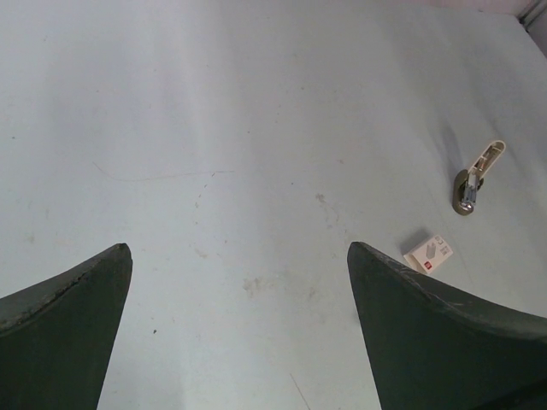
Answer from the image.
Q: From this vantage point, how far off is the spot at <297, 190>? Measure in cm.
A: 46.7
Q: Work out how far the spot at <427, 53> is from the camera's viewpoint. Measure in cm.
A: 69.2
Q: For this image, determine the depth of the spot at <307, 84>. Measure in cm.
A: 56.4
